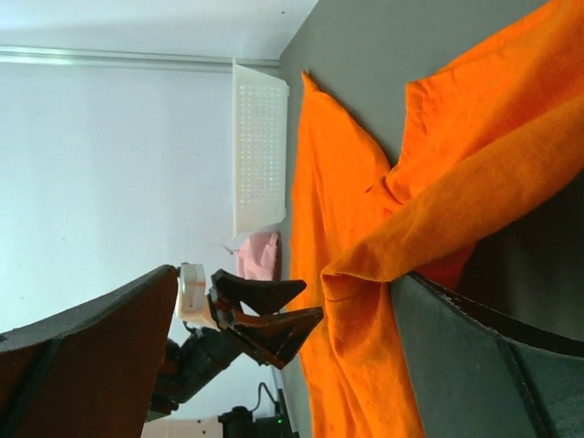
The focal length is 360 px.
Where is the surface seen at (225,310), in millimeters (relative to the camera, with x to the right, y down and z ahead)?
(-75, 100, 404)

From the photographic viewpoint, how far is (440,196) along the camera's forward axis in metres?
0.13

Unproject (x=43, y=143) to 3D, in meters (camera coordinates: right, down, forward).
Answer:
(-0.580, -0.183, 0.825)

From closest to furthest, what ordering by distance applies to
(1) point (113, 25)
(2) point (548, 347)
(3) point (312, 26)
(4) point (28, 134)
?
(2) point (548, 347) → (3) point (312, 26) → (1) point (113, 25) → (4) point (28, 134)

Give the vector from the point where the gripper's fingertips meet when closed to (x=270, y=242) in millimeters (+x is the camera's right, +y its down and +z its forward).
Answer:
(-45, 26, 677)

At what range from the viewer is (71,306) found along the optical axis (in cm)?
93.0

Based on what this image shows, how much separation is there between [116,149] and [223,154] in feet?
0.83

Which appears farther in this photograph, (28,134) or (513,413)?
(28,134)

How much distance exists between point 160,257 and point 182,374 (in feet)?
1.88

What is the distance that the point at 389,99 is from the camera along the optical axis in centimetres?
26.8

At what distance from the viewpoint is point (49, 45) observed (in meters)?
0.74

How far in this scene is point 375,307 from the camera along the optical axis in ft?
0.50

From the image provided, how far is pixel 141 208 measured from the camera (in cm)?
90.4

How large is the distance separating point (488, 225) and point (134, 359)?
0.399ft

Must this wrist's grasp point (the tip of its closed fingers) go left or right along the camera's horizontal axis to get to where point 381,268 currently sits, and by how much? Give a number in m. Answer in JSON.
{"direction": "right", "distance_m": 0.037}

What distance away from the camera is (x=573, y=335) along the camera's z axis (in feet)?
0.41

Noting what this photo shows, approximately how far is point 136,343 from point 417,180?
0.17 metres

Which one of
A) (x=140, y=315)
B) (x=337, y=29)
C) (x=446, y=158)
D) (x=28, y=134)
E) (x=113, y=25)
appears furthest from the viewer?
(x=28, y=134)

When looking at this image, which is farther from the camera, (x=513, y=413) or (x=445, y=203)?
(x=445, y=203)

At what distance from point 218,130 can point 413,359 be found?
2.780ft

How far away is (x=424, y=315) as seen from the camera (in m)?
0.11

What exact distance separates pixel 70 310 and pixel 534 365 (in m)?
0.11

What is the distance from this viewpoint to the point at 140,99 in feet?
2.76

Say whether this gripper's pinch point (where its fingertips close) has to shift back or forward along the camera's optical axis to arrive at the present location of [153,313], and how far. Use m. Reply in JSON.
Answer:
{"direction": "back", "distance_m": 0.027}

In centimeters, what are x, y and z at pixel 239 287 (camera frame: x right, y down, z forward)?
(-6.8, 8.5, 46.3)

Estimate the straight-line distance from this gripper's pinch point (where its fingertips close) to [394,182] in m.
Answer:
0.11

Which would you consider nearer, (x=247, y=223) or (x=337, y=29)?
(x=337, y=29)
